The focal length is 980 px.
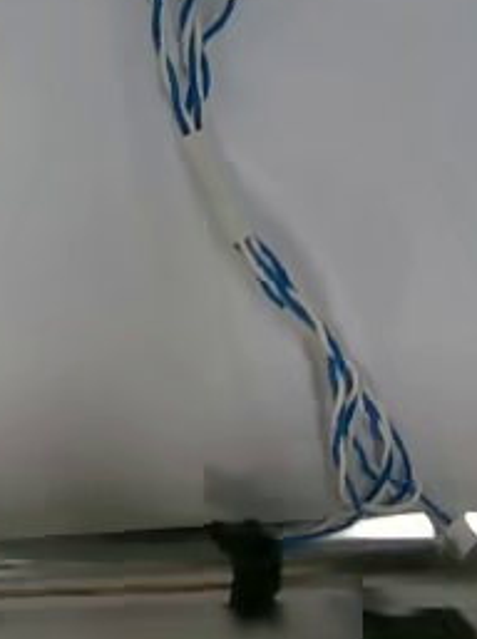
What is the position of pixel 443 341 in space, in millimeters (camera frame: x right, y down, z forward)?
(36, 3, 182)

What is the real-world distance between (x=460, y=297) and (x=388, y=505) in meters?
0.05

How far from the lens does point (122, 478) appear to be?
0.20 metres

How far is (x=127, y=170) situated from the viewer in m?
0.17

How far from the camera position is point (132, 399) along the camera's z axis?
0.19m

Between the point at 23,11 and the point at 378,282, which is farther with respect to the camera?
the point at 378,282

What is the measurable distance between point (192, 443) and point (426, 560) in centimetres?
5.0

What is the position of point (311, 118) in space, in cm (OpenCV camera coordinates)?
(1.2, -3.3, 16.1)

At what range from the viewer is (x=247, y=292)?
17.7 centimetres

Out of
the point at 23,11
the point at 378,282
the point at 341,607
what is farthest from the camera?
the point at 341,607

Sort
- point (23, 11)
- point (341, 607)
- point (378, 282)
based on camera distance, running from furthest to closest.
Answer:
point (341, 607), point (378, 282), point (23, 11)

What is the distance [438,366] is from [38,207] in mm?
77

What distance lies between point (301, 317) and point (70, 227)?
0.04 meters

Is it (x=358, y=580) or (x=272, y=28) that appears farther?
(x=358, y=580)

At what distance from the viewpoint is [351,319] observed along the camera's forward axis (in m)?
0.18

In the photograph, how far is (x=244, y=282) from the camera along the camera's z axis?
6.95 inches

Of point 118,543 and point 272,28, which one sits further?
point 118,543

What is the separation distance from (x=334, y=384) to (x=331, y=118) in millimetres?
51

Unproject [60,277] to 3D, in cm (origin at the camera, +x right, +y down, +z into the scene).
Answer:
(-3.2, -0.8, 17.6)

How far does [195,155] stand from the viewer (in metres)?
0.17

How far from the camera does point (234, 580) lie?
0.20 meters

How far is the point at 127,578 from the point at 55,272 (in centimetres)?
6.7

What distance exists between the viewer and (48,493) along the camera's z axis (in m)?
0.20
